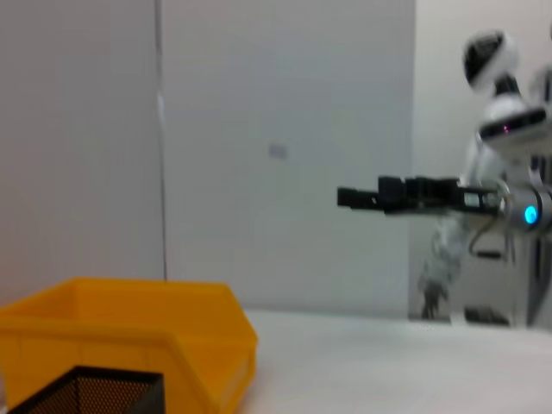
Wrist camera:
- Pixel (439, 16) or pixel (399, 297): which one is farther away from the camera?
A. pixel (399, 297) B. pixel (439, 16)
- B.
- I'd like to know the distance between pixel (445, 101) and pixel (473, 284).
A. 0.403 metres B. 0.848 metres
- B.
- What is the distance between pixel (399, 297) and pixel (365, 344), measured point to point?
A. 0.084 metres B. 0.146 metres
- B.
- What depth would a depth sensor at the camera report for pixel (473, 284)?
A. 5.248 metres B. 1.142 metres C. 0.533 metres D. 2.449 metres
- D.
